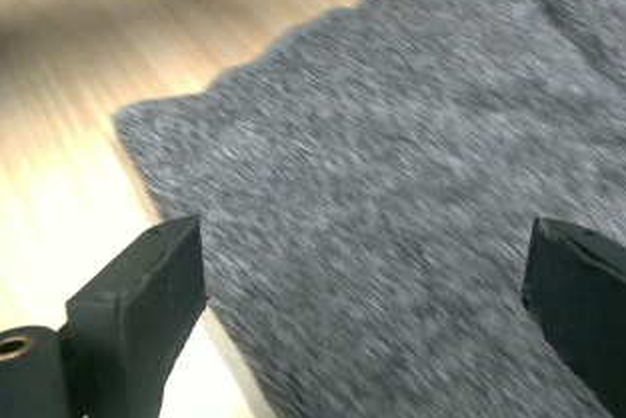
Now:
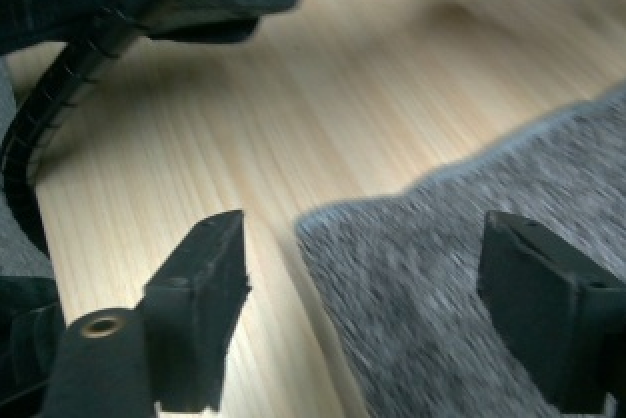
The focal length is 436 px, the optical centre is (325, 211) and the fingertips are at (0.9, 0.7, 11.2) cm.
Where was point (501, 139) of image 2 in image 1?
[276, 40]
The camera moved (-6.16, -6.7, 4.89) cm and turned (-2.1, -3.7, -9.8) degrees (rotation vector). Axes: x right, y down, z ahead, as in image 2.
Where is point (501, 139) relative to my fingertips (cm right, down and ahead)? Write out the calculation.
Same point in image 1: (276, 40)
Lens distortion: small
With the camera's turn undone = (276, 40) rotated by (2.1, 3.7, 9.8) degrees = (335, 18)
Disparity in x = 335 - 501 = -166 px
Pixels from centre = 335 - 325 = 10 px
Depth = (focal length × move right - pixels from centre × move ahead) / disparity = (436 × (-6.16) - 10 × 4.89) / (-166) = (-2685.76 - 48.9) / (-166) = -2734.66 / (-166) = 16.5 cm
Right of the camera = (x - centre x) × depth / focal length = (501 - 325) × 16.5 / 436 = 6.7 cm
Down from the camera = (y - centre y) × depth / focal length = (139 - 211) × 16.5 / 436 = -2.7 cm
From the fingertips = (right, down, depth) - fingertips = (6.7, -2.7, 16.5) - (0.9, 0.7, 11.2) = (5.8, -3.4, 5.3) cm
Is that point where the fingertips would close? no
